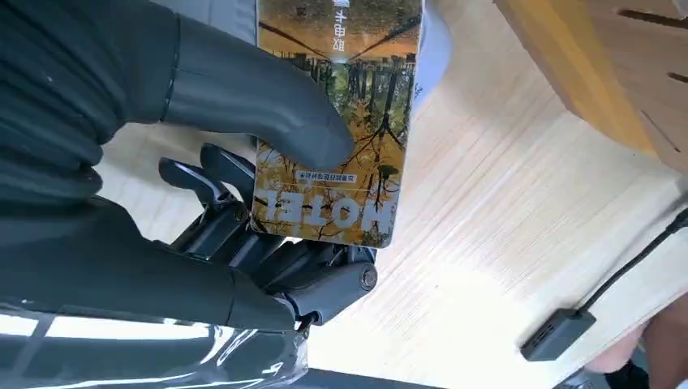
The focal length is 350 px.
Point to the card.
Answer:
(375,139)

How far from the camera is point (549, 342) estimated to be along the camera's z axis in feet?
1.207

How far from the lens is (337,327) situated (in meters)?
0.249

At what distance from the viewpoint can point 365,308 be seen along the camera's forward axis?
0.245 metres

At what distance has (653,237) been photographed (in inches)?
12.44
